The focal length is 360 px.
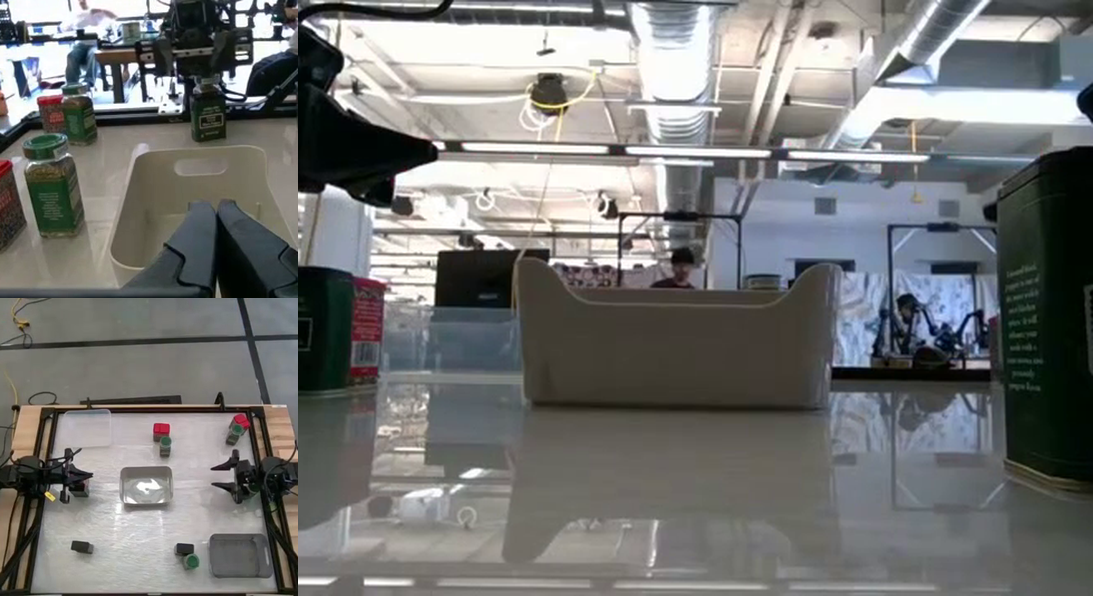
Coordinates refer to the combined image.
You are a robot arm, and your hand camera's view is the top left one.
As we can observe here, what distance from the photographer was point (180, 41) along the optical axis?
1.789ft

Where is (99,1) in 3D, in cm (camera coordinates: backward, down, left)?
(-337.7, -134.7, 44.1)

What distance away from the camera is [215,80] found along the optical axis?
608mm

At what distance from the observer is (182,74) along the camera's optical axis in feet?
1.875

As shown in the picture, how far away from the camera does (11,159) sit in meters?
0.676

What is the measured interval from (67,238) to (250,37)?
0.384 m

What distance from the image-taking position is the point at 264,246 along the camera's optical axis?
0.235 ft

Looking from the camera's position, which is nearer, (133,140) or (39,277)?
(39,277)

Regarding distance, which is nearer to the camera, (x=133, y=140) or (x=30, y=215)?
(x=30, y=215)

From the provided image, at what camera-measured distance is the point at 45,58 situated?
10.982 ft

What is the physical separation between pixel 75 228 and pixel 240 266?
0.366 meters

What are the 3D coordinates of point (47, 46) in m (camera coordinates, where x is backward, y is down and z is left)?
(-3.305, -0.910, 0.892)

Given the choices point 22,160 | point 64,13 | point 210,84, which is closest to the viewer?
point 210,84

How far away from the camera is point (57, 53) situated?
10.925 feet

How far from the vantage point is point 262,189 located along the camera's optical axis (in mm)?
370

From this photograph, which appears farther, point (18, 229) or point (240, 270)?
point (18, 229)

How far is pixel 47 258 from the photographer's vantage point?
0.399m

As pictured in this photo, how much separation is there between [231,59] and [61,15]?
3213 millimetres

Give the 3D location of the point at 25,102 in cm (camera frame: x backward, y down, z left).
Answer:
(-347.5, -43.5, 114.4)

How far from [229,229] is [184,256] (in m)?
0.017

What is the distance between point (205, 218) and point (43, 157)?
1.027 ft

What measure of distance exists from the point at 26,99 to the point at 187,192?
3.346m

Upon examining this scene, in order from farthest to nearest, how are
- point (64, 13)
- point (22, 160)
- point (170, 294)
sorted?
point (64, 13)
point (22, 160)
point (170, 294)
